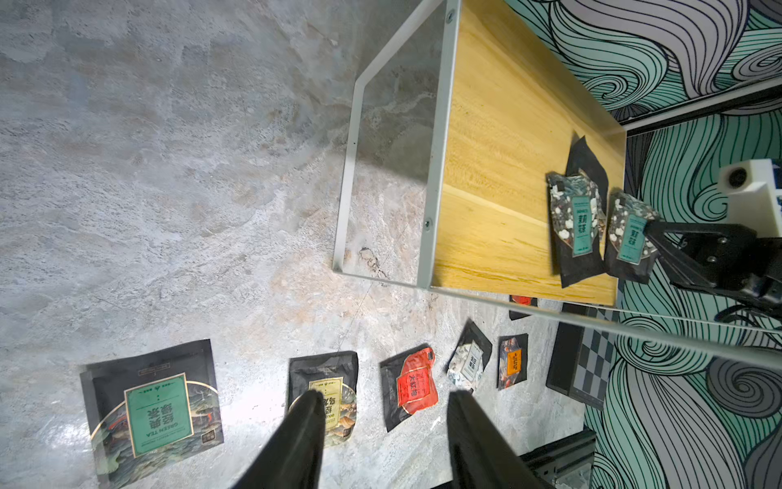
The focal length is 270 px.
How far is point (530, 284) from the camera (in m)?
0.221
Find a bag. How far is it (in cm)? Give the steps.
Location: (161, 386)
Edge pixels: (142, 355), (165, 465)
Span in pixels = sqrt((165 - 142)^2 + (465 - 355)^2) = 112 px
Physical span: about 8.8 cm
Depth = focal length * physical span / span in pixels = 270 * 8.8 / 112 = 21.2 cm
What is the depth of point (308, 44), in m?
0.283
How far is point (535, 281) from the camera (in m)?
0.224
